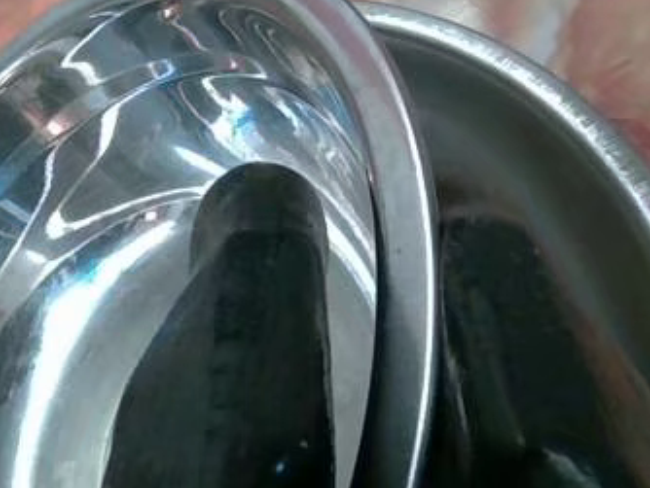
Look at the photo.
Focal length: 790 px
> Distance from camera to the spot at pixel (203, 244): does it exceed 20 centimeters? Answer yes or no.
No.
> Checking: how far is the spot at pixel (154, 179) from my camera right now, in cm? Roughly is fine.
16 centimeters.
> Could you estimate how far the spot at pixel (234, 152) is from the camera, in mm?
148 millimeters.
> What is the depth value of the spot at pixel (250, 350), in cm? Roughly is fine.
6 centimeters.
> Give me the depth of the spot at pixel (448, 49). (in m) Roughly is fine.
0.15 meters.
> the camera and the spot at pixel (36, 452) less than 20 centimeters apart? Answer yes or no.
Yes.
